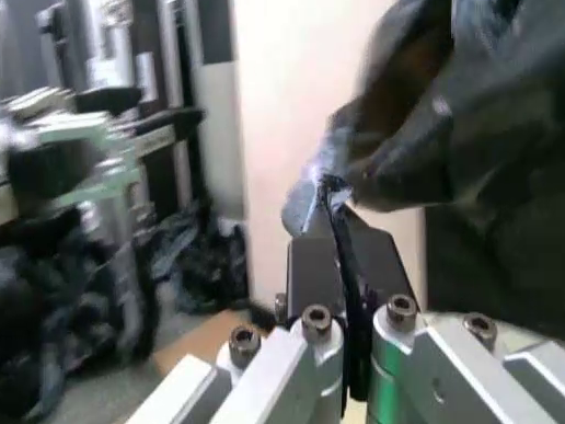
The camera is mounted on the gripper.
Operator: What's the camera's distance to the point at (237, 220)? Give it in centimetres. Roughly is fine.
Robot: 125 centimetres
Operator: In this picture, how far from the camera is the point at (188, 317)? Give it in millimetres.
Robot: 979 millimetres
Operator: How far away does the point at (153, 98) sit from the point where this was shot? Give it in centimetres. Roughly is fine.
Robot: 113 centimetres
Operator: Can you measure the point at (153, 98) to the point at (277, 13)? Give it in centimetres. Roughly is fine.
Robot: 60 centimetres
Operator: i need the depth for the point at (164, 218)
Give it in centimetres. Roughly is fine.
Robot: 121 centimetres
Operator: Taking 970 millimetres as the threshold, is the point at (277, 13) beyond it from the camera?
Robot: no
